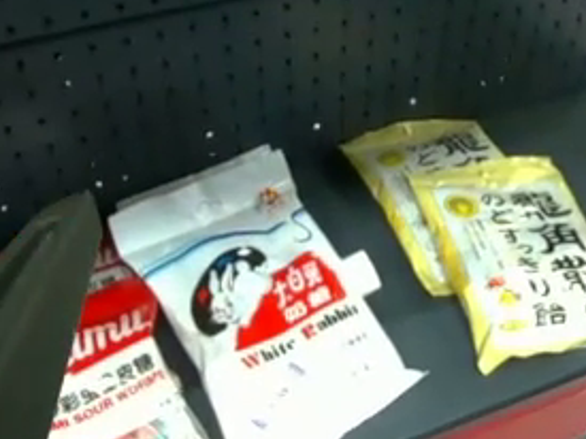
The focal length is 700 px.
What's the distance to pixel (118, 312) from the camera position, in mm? 461 millimeters
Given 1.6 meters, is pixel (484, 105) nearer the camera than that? yes
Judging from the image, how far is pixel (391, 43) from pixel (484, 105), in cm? 13.4 centimeters
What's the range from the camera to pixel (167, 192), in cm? 52.0 centimeters
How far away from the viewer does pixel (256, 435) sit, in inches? 16.8 inches
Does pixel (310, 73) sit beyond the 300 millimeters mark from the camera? yes
